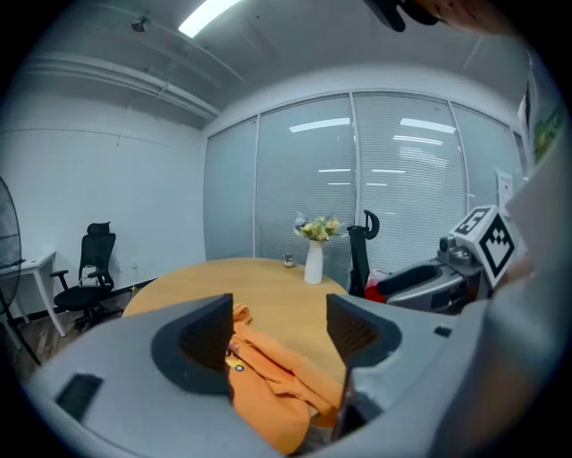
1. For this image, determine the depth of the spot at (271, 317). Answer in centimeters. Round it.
42 centimeters
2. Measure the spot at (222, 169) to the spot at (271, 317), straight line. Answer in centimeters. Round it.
201 centimeters
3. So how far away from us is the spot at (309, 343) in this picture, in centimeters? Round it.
32 centimeters
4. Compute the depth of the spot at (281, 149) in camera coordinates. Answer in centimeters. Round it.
135 centimeters
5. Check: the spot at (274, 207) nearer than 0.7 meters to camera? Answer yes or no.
no
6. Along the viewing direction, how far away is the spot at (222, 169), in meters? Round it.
1.79 meters
